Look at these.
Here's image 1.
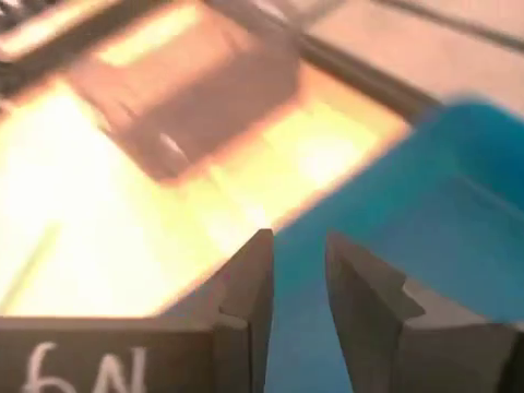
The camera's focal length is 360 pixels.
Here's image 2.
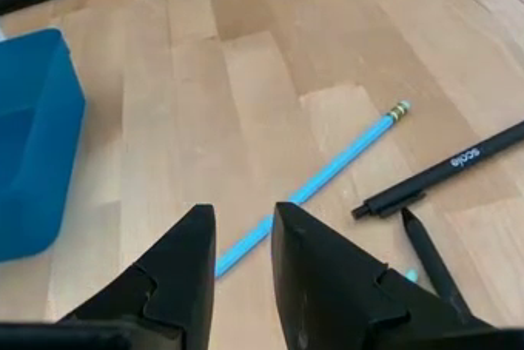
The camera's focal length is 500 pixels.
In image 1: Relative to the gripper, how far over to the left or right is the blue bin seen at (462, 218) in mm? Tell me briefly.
Taken left-right from the claw, the blue bin seen at (462, 218) is located 129 millimeters right.
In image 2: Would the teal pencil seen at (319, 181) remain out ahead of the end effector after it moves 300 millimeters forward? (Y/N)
N
